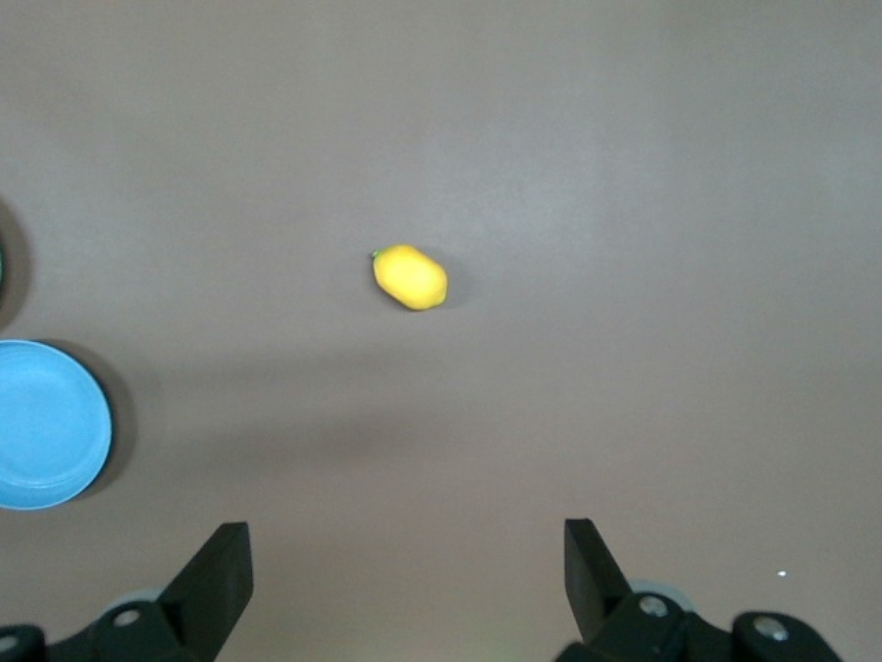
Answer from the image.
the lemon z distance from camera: 56 cm.
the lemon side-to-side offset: 2 cm to the left.
